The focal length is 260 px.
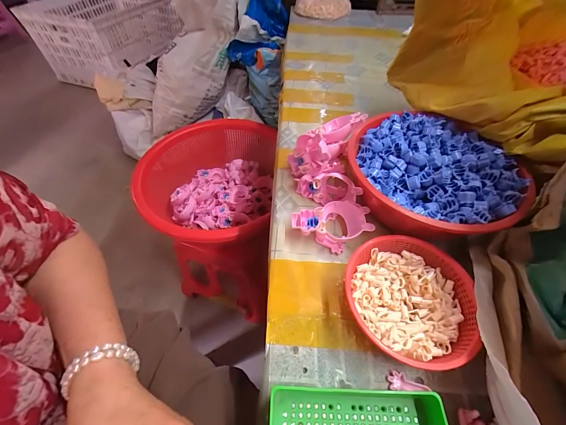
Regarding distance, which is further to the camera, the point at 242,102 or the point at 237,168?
the point at 242,102

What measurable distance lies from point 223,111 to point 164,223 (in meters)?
0.959

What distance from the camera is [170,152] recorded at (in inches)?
46.04

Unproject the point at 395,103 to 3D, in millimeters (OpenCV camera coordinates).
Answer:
(279, -271, 651)

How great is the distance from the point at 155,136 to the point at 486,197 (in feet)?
4.510

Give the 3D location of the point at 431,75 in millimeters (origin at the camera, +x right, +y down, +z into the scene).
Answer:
(286, -265, 506)

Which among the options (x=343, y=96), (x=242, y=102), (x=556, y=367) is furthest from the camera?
(x=242, y=102)

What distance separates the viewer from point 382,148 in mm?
374

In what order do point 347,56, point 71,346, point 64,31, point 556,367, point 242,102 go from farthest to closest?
point 64,31 → point 242,102 → point 347,56 → point 556,367 → point 71,346

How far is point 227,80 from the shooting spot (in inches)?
53.33

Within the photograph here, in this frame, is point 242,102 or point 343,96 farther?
point 242,102

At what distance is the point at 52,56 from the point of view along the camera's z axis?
69.62 inches

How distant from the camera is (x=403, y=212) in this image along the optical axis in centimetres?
29.1

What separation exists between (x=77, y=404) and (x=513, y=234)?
44.5 centimetres

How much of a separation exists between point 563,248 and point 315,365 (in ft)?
0.952

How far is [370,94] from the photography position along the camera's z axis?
0.644 m

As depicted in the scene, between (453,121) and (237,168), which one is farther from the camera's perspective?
(237,168)

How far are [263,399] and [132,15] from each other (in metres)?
2.885

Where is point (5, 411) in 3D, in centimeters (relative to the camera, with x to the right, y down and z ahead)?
(-18.7, 13.4, 17.6)

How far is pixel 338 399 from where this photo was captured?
0.248 m

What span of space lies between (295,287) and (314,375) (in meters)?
0.092

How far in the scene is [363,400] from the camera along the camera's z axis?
246 mm

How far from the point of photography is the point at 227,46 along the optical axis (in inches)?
40.89
